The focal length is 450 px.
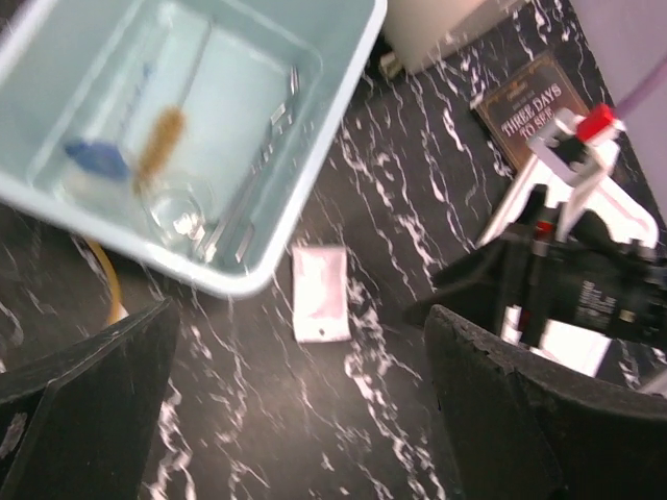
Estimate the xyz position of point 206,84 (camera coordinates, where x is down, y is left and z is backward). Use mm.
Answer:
(-167, 129, -450)

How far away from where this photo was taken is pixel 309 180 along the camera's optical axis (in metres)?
0.324

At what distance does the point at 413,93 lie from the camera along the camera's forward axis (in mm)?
549

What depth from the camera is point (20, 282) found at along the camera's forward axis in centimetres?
36.9

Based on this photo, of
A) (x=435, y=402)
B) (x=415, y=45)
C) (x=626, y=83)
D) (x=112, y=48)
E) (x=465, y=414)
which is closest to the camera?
(x=465, y=414)

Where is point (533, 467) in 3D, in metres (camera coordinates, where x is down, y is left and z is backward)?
(0.037, -0.034, -0.079)

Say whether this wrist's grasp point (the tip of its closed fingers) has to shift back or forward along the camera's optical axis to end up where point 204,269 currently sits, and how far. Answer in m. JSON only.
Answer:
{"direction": "forward", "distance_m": 0.139}

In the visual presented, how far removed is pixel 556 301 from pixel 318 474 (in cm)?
28.8

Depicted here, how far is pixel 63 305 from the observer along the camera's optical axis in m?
0.379

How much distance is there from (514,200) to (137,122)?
436 mm

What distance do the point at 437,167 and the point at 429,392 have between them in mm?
260

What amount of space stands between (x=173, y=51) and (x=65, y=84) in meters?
0.125

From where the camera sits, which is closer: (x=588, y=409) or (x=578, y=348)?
(x=588, y=409)

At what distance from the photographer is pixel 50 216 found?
25.9 centimetres

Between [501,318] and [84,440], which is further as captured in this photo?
[501,318]

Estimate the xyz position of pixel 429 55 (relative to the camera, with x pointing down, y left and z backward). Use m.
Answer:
(-0.198, -0.098, -0.467)

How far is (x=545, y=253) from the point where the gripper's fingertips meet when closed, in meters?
0.190

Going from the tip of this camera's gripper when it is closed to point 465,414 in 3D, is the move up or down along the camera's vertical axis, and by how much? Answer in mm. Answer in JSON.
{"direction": "down", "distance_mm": 21}

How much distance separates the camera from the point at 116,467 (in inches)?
3.87

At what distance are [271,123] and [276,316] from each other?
0.200m

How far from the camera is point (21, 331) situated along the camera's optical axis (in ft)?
1.196

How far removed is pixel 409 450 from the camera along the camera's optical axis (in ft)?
1.584

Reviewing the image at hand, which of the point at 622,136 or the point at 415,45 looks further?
the point at 622,136

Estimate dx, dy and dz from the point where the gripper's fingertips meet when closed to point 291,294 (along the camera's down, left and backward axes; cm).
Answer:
(2.6, 3.1, -30.9)

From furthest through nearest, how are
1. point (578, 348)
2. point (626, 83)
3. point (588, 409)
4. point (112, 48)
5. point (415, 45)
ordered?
1. point (626, 83)
2. point (578, 348)
3. point (415, 45)
4. point (112, 48)
5. point (588, 409)

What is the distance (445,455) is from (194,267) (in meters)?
0.369

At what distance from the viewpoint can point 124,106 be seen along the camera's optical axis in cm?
41.3
